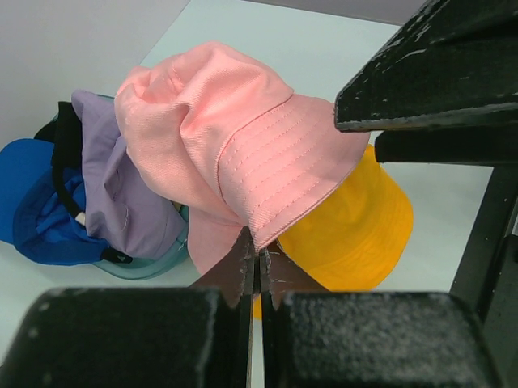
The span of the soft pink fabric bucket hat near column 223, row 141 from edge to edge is 96 millimetres.
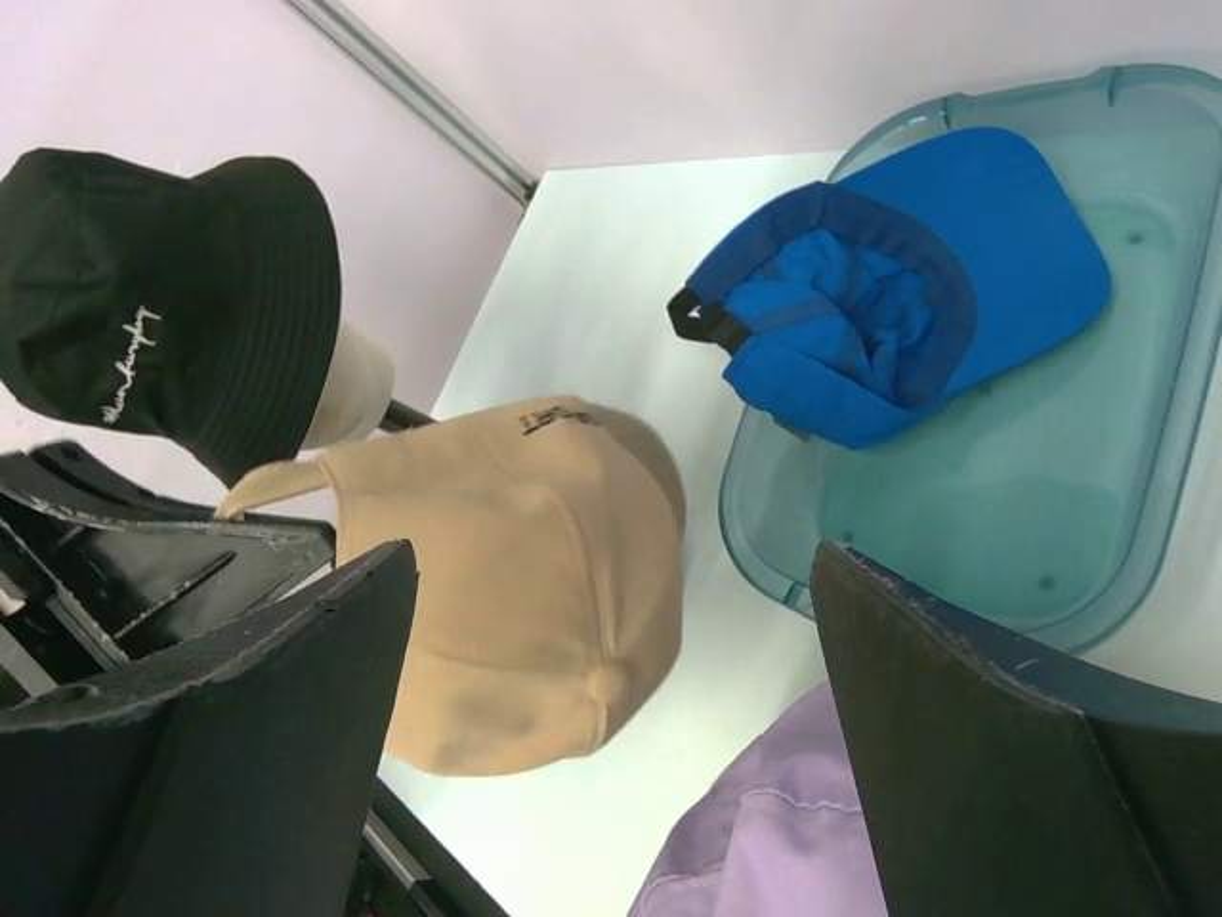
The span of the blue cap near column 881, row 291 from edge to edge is 169 millimetres.
